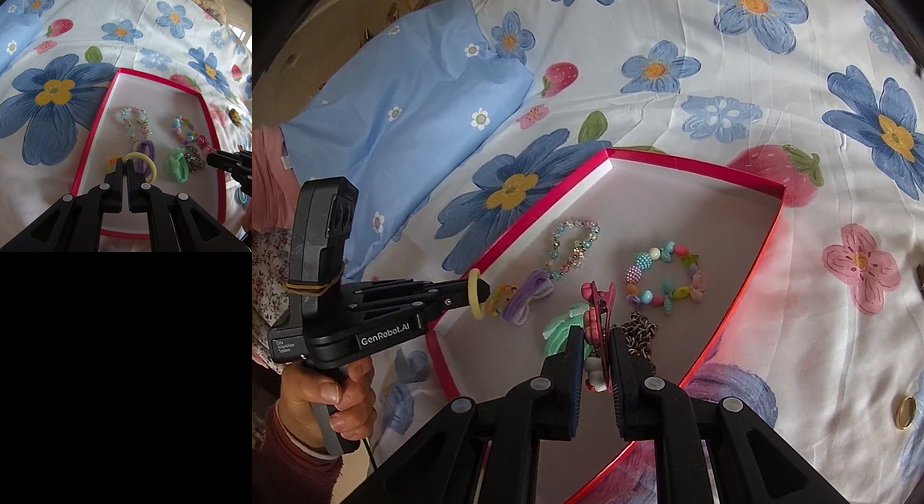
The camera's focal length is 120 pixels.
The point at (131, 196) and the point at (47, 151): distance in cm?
13.8 centimetres
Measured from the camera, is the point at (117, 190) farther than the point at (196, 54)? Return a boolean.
false
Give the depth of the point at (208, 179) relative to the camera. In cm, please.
16.1 centimetres
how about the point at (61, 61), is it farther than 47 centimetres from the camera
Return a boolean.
false
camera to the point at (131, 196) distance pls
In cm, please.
6.9 centimetres
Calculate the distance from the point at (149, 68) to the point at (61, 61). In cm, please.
24.6 centimetres
